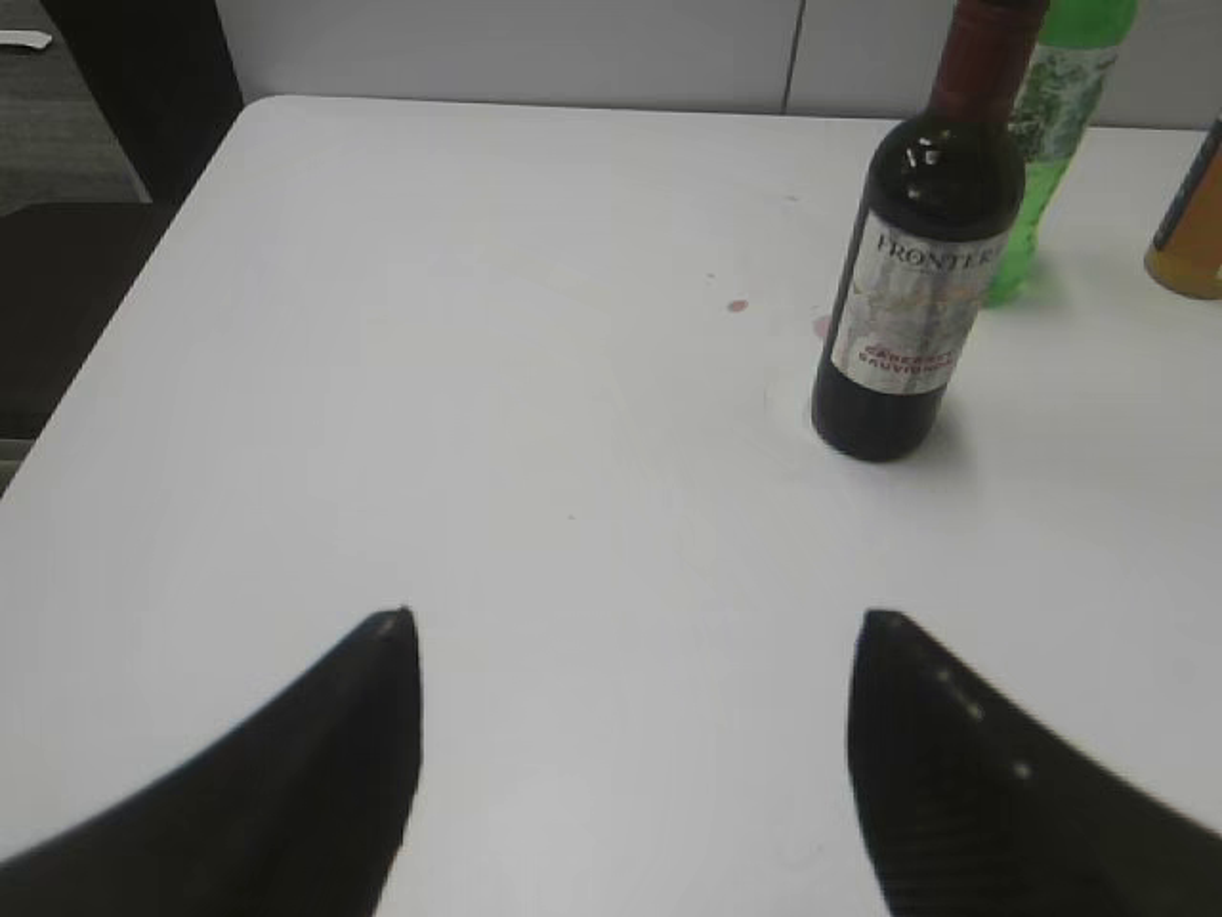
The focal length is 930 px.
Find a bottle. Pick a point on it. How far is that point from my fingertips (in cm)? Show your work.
Where the fingertips would meet: at (633, 684), depth ≈ 12.0 cm
Bottle: at (944, 180), depth ≈ 34.8 cm
Forward = object depth - fingertip depth = 34.8 - 12.0 = 22.8 cm
Right of the fingertips ≈ 11.9 cm
Down from the fingertips ≈ -12.5 cm
Straight-line distance = sqrt(forward^2 + right^2 + down^2) = sqrt(22.8^2 + 11.9^2 + (-12.5)^2) = 28.6 cm
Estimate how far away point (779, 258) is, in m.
0.572
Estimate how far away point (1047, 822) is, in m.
0.073
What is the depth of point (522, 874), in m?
0.323
